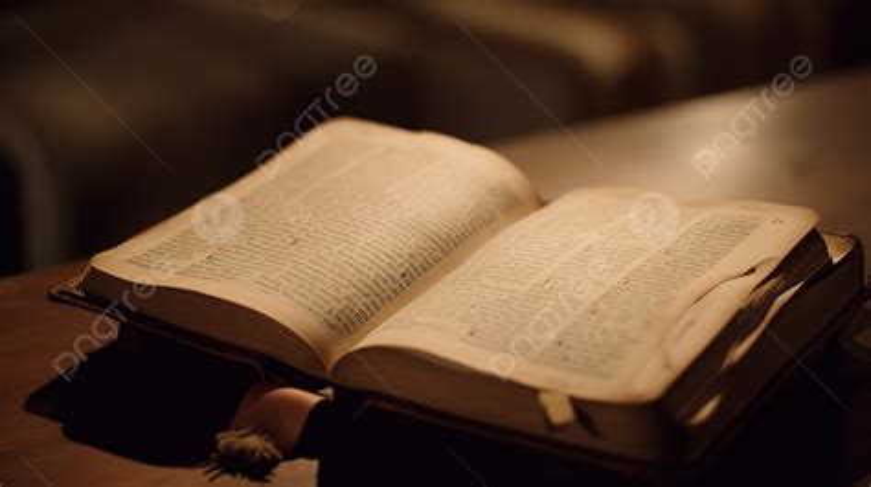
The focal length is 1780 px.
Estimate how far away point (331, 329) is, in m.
0.623
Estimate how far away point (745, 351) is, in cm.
58.2
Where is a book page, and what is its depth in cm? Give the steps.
Pixel: (594, 289)
Endpoints: (362, 344), (814, 223)
Size in the image = sqrt((814 - 362)**2 + (344 - 223)**2) = 468 px
Actual size ~ 16.2 cm
Distance = focal length * actual size / size in the image = 1780 * 16.2 / 468 = 61.6 cm
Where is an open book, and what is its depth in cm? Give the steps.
Pixel: (484, 285)
Endpoints: (103, 252), (842, 307)
Size in the image = sqrt((842 - 103)**2 + (307 - 252)**2) = 741 px
Actual size ~ 26.4 cm
Distance = focal length * actual size / size in the image = 1780 * 26.4 / 741 = 63.4 cm
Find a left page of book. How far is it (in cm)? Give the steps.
Pixel: (328, 234)
Endpoints: (96, 293), (526, 182)
Size in the image = sqrt((526 - 96)**2 + (293 - 182)**2) = 444 px
Actual size ~ 17.1 cm
Distance = focal length * actual size / size in the image = 1780 * 17.1 / 444 = 68.6 cm
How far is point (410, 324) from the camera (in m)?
0.607
